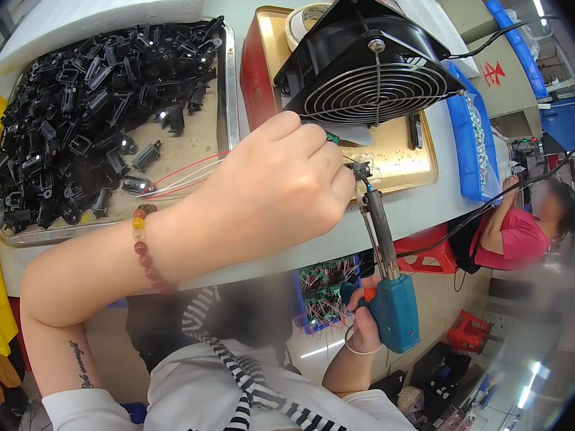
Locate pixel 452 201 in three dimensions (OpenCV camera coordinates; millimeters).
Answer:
(366, -28, 392)

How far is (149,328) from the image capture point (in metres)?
0.318

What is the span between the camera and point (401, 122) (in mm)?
243

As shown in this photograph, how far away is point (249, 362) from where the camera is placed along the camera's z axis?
0.269 meters

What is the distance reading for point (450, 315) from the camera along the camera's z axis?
6.119 ft

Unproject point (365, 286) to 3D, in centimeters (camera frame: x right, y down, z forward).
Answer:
(8.5, 7.8, 22.4)

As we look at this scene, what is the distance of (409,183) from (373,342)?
19.0 centimetres

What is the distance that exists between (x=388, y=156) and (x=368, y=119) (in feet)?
0.203

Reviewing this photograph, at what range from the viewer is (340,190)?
0.124 m

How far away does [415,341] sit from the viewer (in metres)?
0.169

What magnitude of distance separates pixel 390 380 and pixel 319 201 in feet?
7.320

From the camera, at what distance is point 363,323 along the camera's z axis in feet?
0.685

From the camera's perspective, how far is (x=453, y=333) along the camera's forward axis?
1.849 m

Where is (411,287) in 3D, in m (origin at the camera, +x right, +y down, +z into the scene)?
(0.111, 0.065, 0.169)

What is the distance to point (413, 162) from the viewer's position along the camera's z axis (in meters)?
0.247
